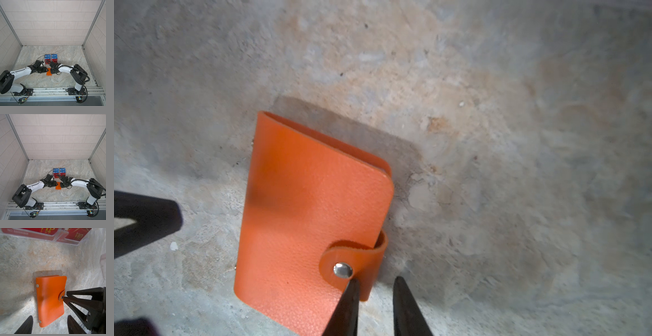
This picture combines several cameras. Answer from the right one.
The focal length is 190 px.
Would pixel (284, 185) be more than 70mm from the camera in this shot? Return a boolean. true
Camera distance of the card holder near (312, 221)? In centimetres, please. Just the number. 8.9
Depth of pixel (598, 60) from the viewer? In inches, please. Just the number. 2.7
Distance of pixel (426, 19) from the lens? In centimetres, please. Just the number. 7.8
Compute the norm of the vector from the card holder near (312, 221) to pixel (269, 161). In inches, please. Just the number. 1.3
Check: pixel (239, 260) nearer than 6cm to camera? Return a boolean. false
